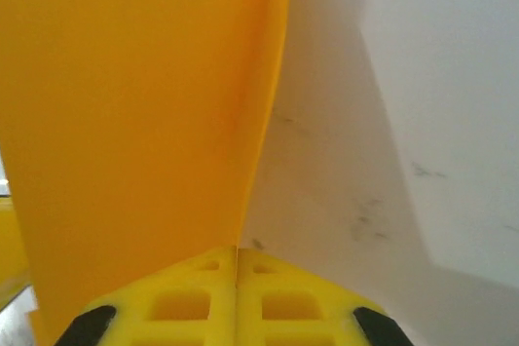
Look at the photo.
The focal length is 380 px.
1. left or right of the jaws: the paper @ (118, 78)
left
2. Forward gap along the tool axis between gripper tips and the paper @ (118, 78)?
1.2 in
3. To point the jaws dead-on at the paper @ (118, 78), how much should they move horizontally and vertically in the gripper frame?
left by 1.3 in, up by 1.5 in
